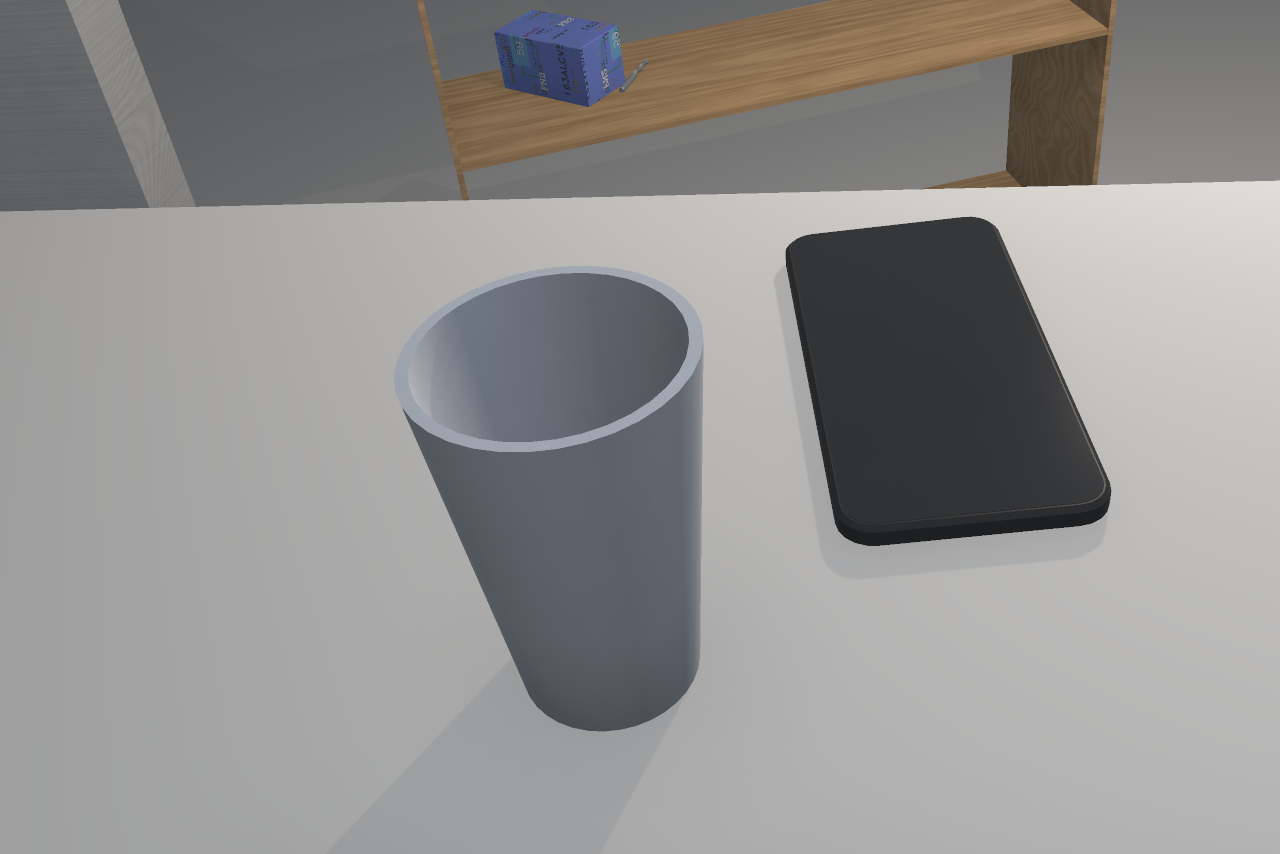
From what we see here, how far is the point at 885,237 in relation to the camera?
46.6 centimetres

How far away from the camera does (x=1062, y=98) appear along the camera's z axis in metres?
1.53

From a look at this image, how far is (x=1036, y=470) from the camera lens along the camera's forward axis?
364mm

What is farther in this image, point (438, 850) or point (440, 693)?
point (440, 693)

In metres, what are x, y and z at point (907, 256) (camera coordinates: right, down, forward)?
(0.092, -0.059, 0.455)

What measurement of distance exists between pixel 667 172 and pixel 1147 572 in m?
1.56

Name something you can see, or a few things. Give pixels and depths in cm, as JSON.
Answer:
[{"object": "phone", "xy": [936, 387], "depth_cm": 39.8}]

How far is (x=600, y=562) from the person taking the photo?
0.916 feet

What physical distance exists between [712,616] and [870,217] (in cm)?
20.5

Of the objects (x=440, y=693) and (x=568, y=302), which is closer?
(x=568, y=302)

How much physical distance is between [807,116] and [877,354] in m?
1.58

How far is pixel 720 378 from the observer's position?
1.404 ft

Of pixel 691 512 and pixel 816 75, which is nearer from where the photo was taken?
pixel 691 512

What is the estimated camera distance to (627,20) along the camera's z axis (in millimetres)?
2289

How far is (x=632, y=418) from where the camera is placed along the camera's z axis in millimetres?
258

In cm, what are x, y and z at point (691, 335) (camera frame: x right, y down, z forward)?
(1.1, -1.9, 27.7)

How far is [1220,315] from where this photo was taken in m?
0.42

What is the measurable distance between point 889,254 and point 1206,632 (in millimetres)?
180
